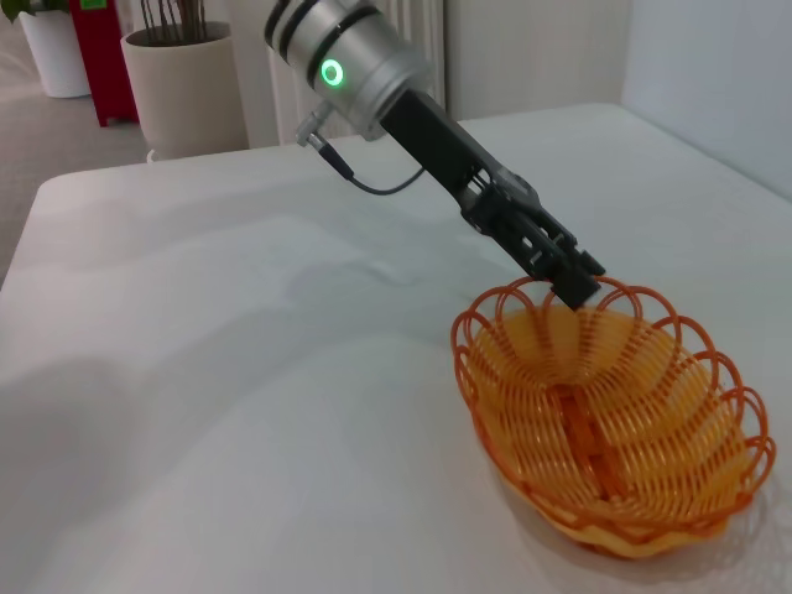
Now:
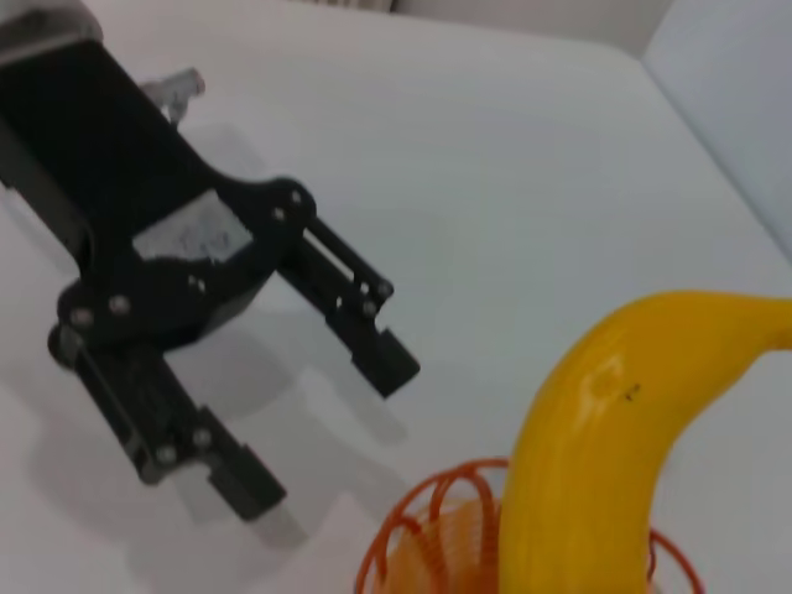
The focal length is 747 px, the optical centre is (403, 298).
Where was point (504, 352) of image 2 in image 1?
hidden
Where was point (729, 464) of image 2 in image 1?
[718, 289]
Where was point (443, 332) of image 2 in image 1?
[499, 266]
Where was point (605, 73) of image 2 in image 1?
[592, 120]
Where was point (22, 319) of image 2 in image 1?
[243, 307]
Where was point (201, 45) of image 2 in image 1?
[307, 173]
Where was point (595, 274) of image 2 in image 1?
[603, 220]
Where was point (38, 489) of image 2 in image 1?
[275, 367]
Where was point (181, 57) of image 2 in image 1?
[297, 181]
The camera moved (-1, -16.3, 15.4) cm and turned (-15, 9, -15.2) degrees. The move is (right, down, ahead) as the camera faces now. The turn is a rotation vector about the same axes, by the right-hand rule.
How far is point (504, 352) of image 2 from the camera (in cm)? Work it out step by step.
Match in image 1: hidden, so can't triangulate
Depth by eye ≈ 34.9 cm
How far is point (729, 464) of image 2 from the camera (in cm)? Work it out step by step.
Match in image 1: (718, 289)
Lens distortion: small
Without the rotation = (718, 289) rotated by (15, -9, 15.2) degrees = (611, 163)
Shift in y = 163 − 464 = -301 px
Pixels from centre = 163 − 298 = -135 px
Depth = (focal length × move down − pixels from centre × move ahead) / shift = (747 × (-16.3) − (-135) × 15.4) / (-301) = (-12176.1 − (-2079)) / (-301) = -10097.1 / (-301) = 33.5 cm
